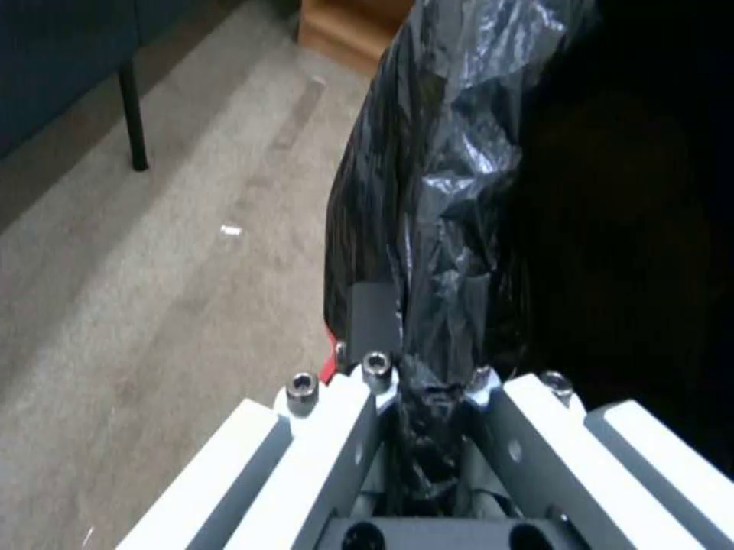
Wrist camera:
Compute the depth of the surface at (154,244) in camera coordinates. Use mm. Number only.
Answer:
630
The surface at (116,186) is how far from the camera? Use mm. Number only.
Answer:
667
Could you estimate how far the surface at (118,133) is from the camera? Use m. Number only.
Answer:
0.73
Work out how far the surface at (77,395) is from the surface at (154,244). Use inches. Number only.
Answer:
8
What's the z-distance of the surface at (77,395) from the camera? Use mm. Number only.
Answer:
483
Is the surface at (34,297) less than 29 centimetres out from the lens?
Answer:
no
